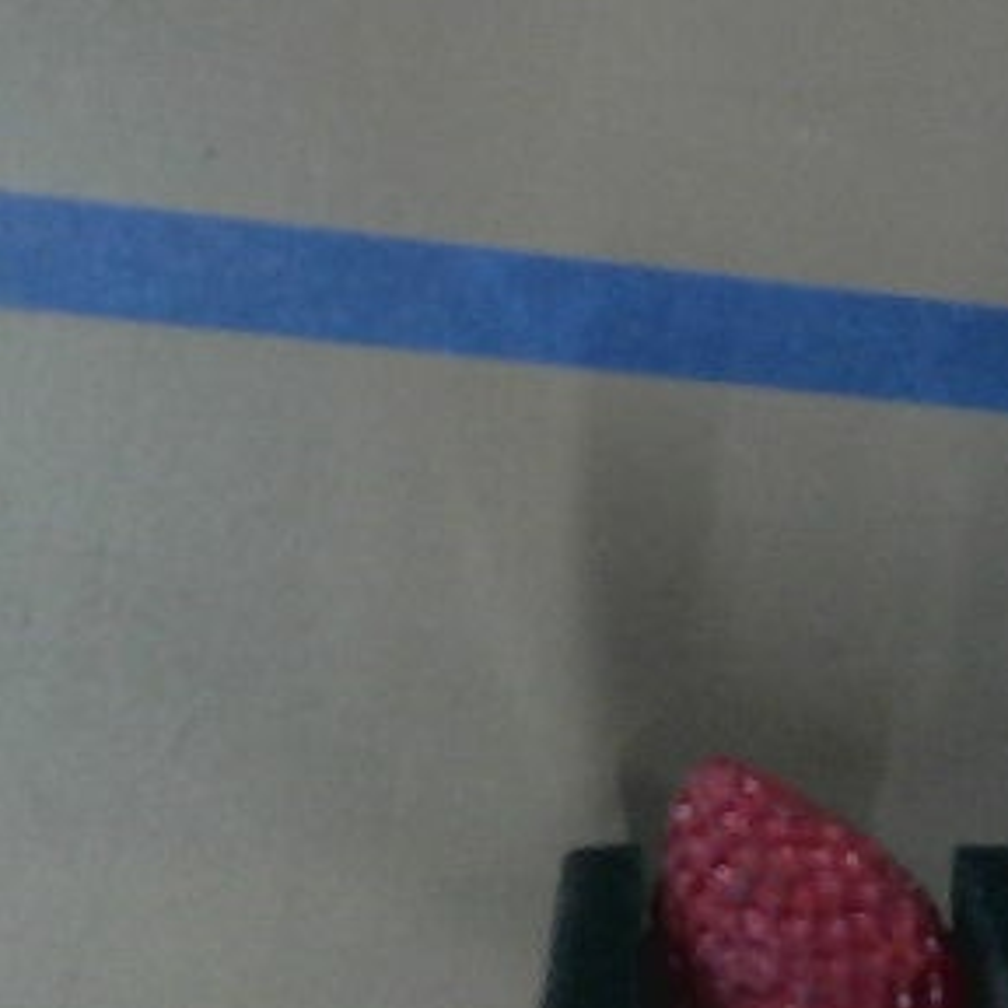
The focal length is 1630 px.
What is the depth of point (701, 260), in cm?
14.4
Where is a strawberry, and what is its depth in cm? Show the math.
Location: (803, 992)
Endpoints: (647, 974), (962, 986)
Apparent span = √((962 − 647)² + (986 − 974)²) = 315 px
Actual span ≈ 2.7 cm
Distance from the camera = focal length × actual span ÷ apparent span = 1630 × 2.7 ÷ 315 = 14.0 cm
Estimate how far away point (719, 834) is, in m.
0.144
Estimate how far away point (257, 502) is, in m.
0.147
